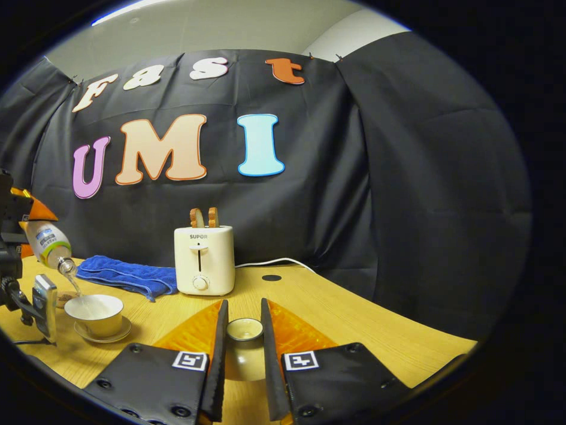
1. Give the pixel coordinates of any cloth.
127,276
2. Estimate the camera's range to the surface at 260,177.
71.3 cm
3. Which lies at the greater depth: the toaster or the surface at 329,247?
The surface at 329,247
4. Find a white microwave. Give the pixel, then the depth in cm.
No white microwave visible
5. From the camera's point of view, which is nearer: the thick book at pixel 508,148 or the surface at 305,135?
Can't see any thick book
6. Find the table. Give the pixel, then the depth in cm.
342,321, 26.7 cm
